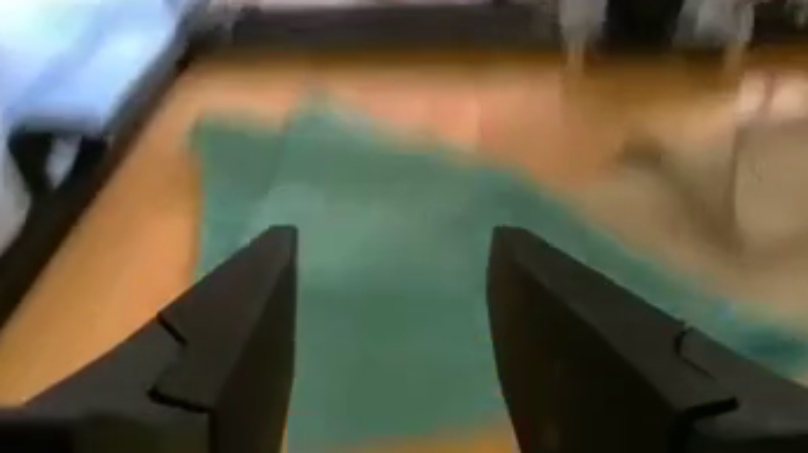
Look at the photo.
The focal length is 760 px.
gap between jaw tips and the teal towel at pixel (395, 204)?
around 33.8 cm
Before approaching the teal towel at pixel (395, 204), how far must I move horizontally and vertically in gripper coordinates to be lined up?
2.6 cm right, 13.5 cm down
